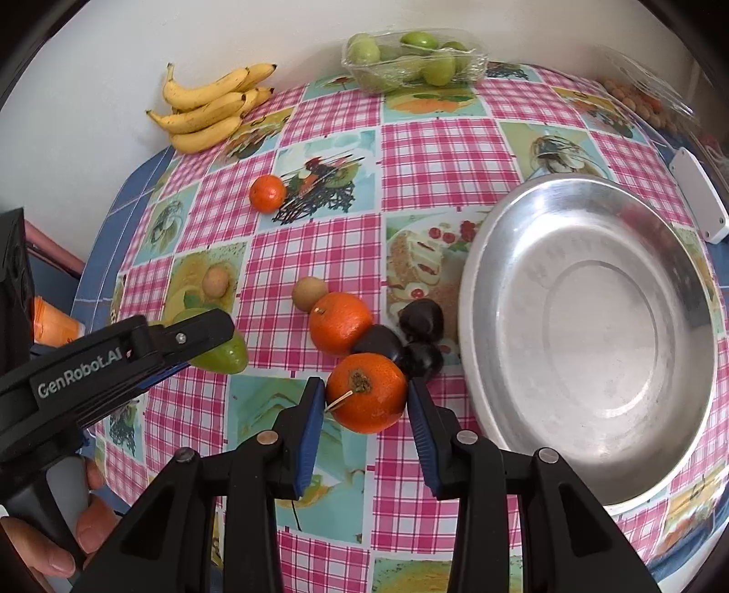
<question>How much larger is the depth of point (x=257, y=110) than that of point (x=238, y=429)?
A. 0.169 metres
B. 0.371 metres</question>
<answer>A</answer>
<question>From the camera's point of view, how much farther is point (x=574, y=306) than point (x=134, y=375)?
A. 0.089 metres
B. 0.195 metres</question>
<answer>A</answer>
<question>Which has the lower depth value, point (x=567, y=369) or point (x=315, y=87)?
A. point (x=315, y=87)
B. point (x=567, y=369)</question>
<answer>B</answer>
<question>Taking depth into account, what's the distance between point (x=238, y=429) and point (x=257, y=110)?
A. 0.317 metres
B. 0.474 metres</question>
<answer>B</answer>
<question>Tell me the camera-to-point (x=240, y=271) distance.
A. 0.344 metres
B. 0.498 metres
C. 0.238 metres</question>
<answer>C</answer>
